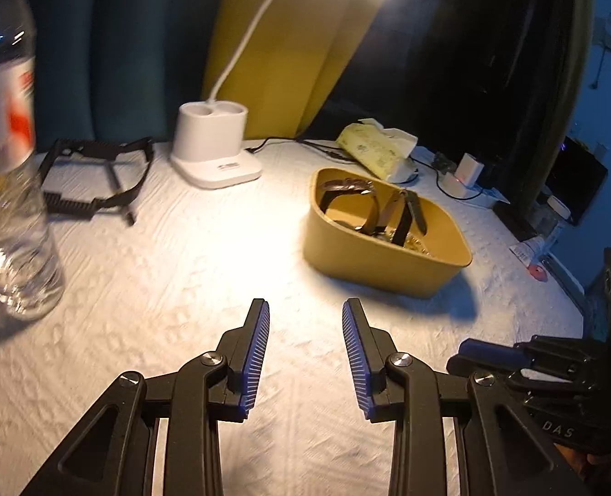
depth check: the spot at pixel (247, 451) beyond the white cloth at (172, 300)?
No
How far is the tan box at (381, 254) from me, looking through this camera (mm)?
216 millimeters
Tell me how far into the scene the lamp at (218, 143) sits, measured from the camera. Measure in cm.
30.6 centimeters
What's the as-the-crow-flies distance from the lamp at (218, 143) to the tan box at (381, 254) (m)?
0.226 meters
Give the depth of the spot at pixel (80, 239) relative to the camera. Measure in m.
0.180 meters
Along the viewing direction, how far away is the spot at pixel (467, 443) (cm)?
5.2 centimeters
